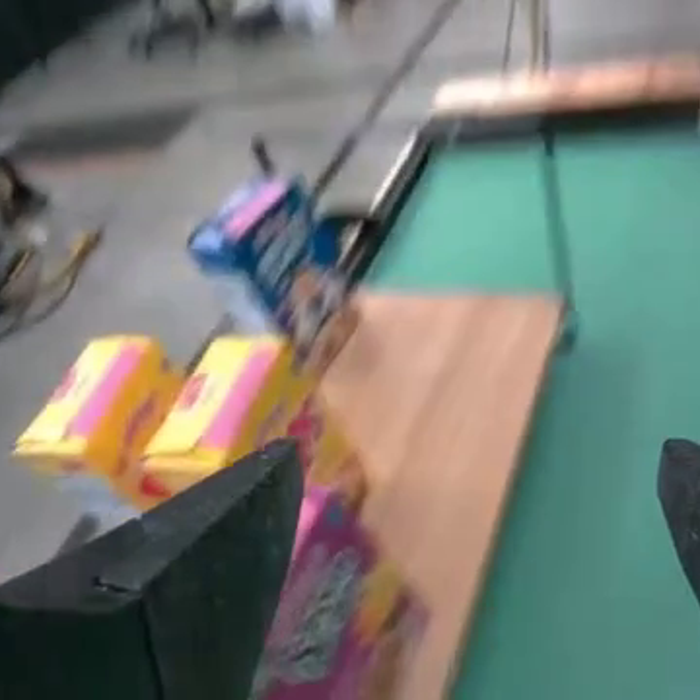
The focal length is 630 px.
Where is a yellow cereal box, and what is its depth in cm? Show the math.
Pixel: (80, 446)
Edge pixels: (74, 490), (167, 363)
Size in pixels = √((167 − 74)² + (490 − 363)²) = 157 px
Physical size ≈ 7.4 cm
Distance from the camera = focal length × physical size ÷ size in pixels = 630 × 7.4 ÷ 157 = 29.7 cm
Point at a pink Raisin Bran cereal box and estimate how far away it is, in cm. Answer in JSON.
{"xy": [349, 619], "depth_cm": 24.5}
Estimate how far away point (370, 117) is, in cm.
271.7
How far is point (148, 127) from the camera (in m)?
3.46
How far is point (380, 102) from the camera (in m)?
2.79
